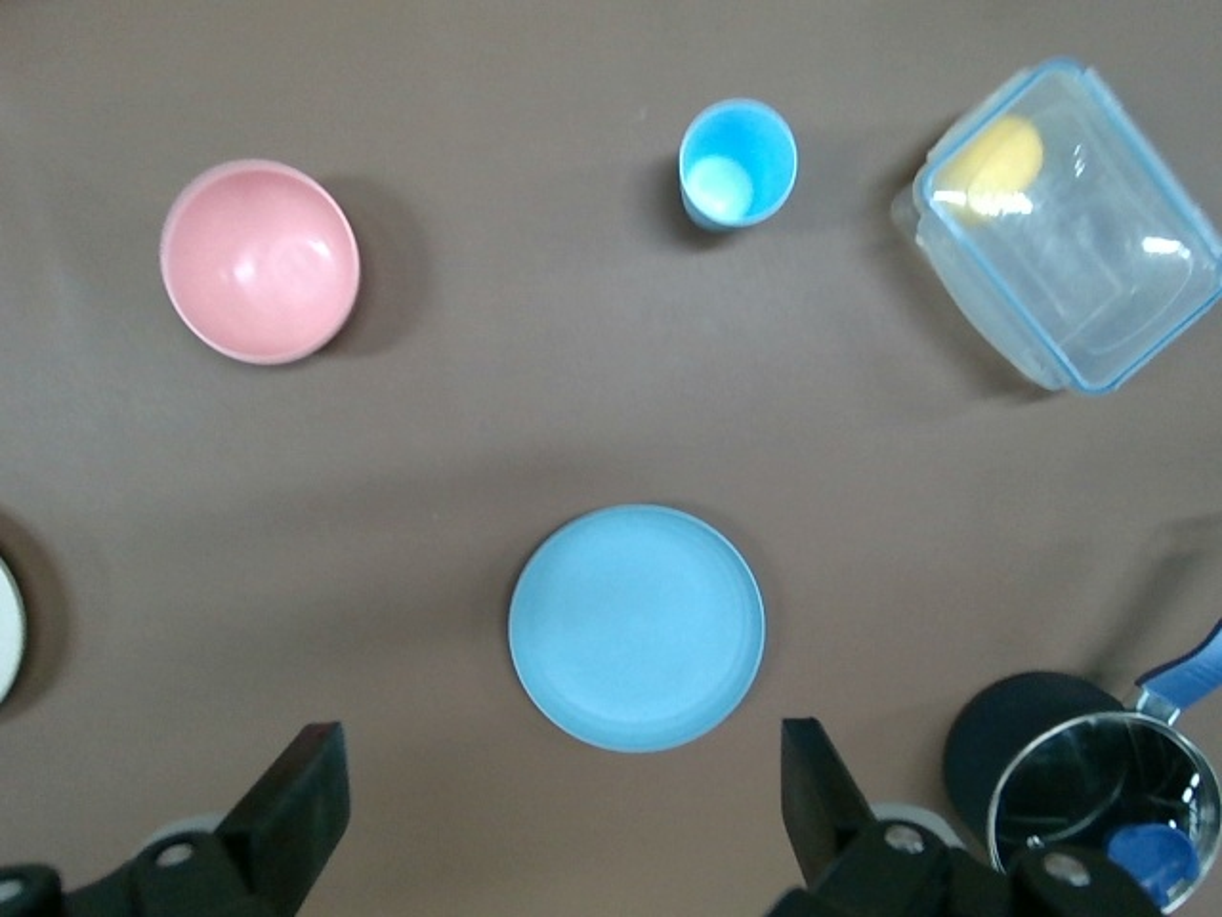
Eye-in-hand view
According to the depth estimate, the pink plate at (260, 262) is 21.6 inches from the camera.
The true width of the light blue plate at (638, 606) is 7.9 inches.
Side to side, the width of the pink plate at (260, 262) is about 5.3 inches.
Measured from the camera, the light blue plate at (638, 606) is 23.3 inches away.
